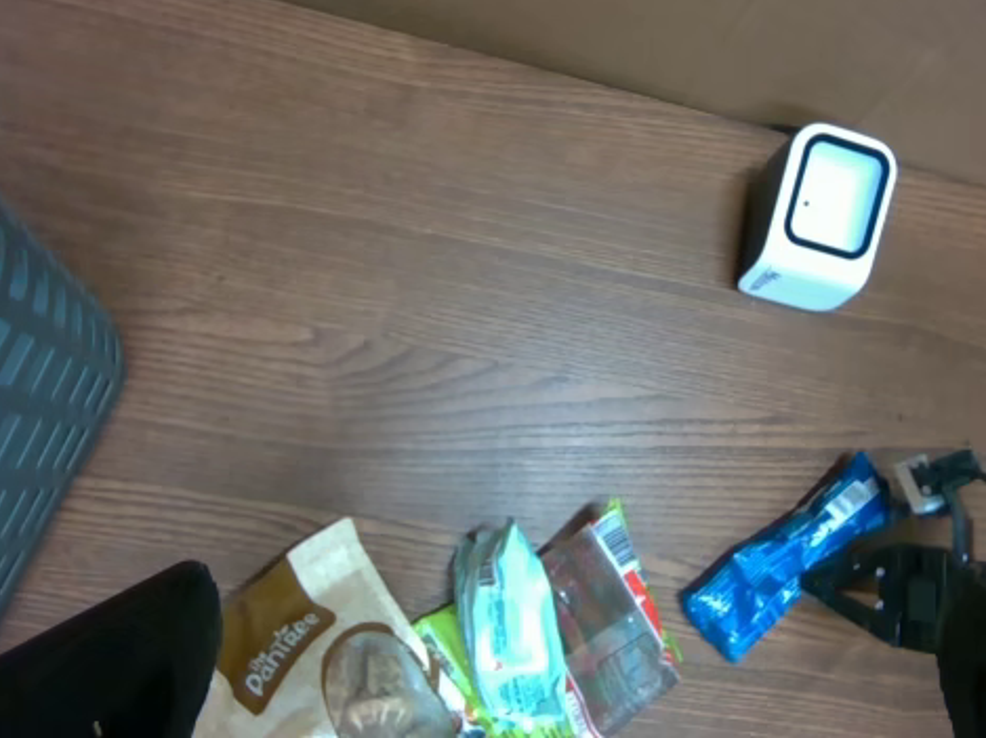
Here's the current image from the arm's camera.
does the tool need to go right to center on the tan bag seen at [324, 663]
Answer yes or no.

no

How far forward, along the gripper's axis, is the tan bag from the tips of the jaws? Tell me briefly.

0.212 m ahead.

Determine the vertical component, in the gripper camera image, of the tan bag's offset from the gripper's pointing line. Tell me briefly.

Should be 0.265 m down.

